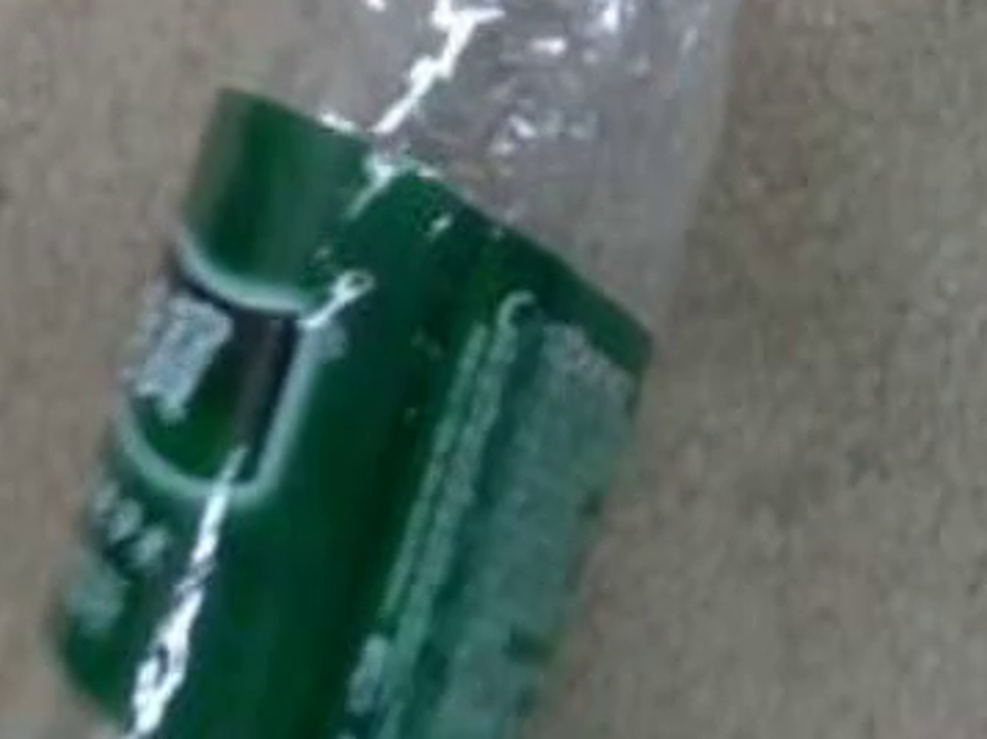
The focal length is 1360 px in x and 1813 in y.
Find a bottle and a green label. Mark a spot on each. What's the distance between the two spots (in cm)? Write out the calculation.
Bottle: pixel (412, 282), depth ≈ 12.5 cm
Green label: pixel (376, 392), depth ≈ 12.5 cm
Offset across the image ≈ 0.8 cm
Depth offset = 12.5 − 12.5 = 0.0 cm
Straight-line distance = √(offset across the image² + depth offset²) = √(0.8² + 0.0²) = 0.8 cm
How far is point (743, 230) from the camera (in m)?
0.165
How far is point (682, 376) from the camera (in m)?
0.165
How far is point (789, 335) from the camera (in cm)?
16.2
